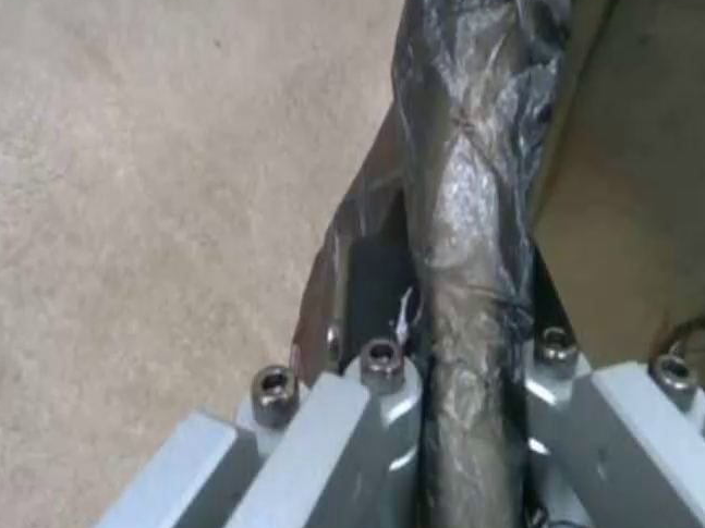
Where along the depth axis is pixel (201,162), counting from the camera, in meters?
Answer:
0.432 m
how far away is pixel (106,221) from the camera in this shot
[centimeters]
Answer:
38.5 cm
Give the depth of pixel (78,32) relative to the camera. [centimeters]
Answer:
43.1 cm
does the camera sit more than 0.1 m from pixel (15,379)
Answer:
Yes
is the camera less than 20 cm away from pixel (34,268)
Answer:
No
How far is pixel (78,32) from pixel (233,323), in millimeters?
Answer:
225 mm
